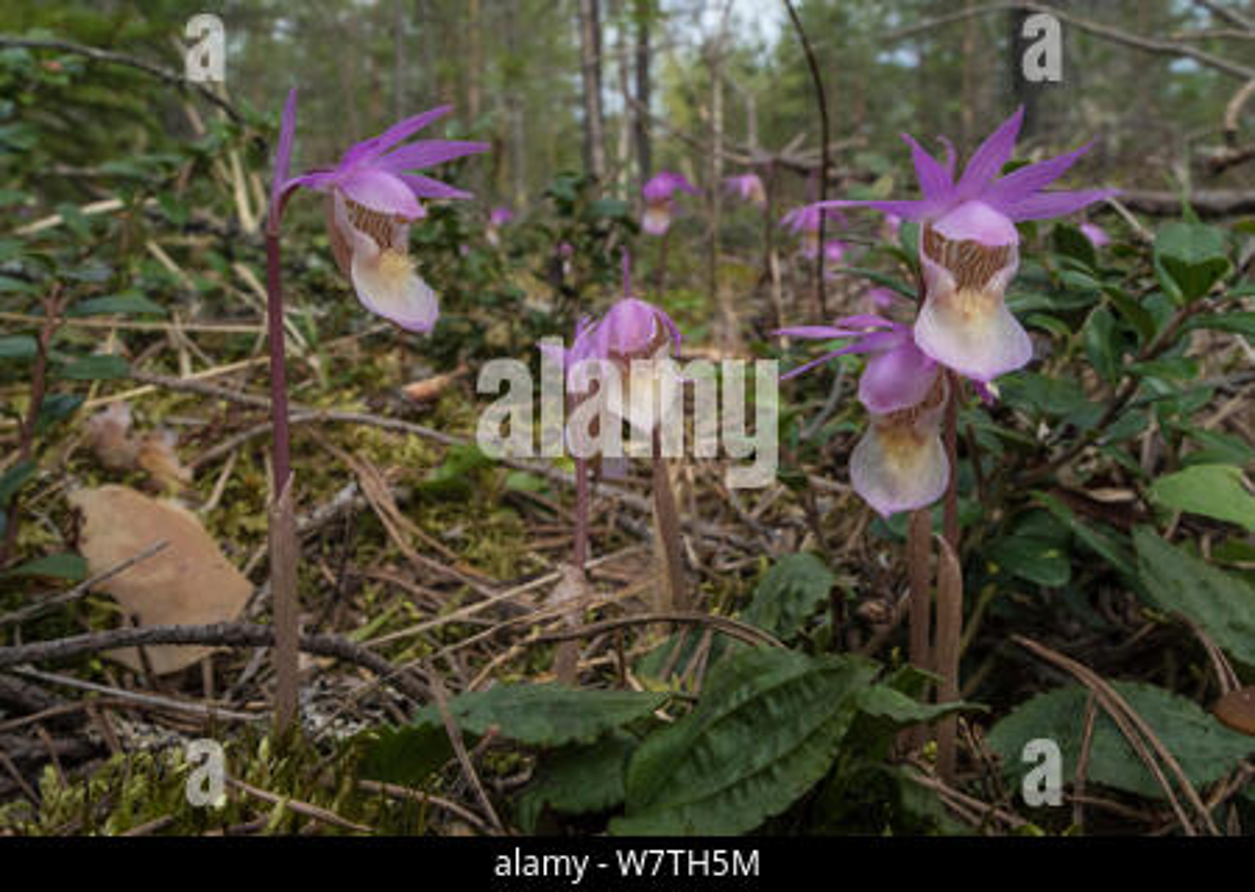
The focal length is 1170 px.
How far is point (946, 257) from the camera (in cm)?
18.0
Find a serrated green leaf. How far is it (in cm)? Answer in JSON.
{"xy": [746, 745], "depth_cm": 17.0}
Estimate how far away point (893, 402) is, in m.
0.183
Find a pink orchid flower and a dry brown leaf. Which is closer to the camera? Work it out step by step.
Pink orchid flower: at (977, 246), depth ≈ 17.9 cm
Dry brown leaf: at (160, 575), depth ≈ 25.4 cm
Depths: 17.9 < 25.4
Answer: pink orchid flower
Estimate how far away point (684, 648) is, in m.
0.232
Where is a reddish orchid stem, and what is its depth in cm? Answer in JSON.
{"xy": [283, 494], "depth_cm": 18.8}
